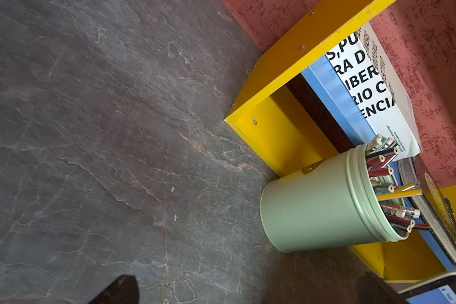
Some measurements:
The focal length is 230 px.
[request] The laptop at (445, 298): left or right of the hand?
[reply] Hmm, right.
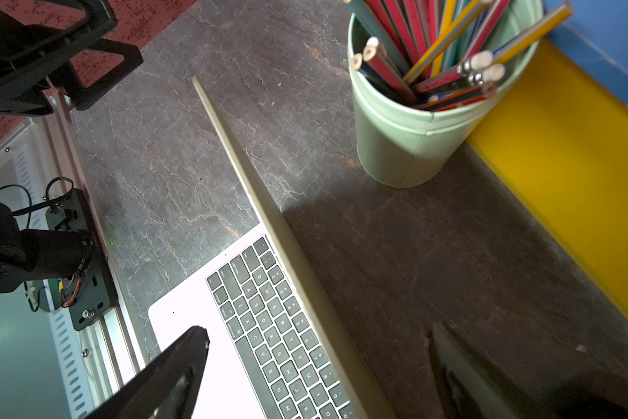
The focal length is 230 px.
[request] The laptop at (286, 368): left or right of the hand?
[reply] Hmm, left.
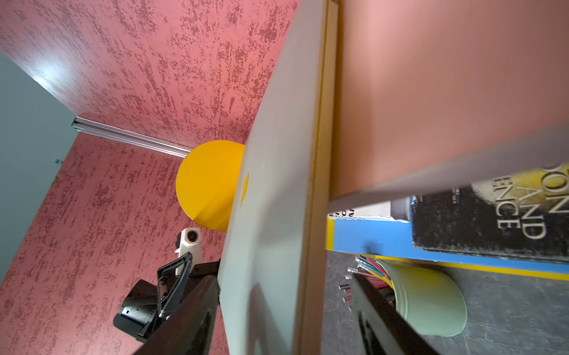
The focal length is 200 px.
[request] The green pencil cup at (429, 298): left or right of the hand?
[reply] Hmm, right.
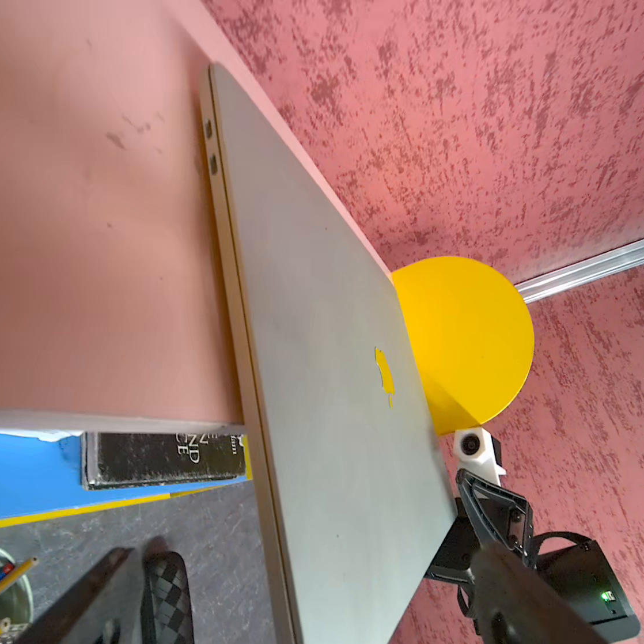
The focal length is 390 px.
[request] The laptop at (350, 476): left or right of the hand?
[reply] Hmm, right.
